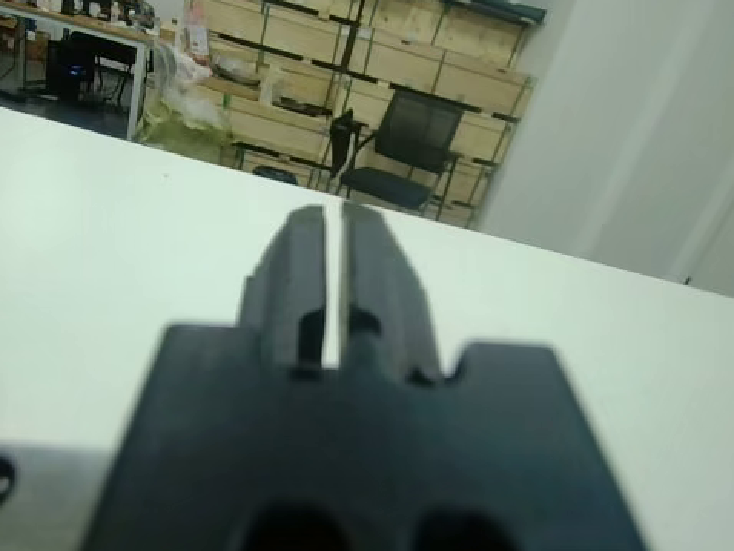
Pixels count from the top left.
Pixel (249, 92) is how far from the camera? Measure in centimetres. A rough figure will do. Leave out the unit.

252

I'd like the distance from the camera to pixel (310, 194). Measure in centimetres. A rough figure will do. Leave out the unit.

63

the depth at the chair at (396, 148)? Measure in centimetres. A rough figure will do. Leave out the unit.

250

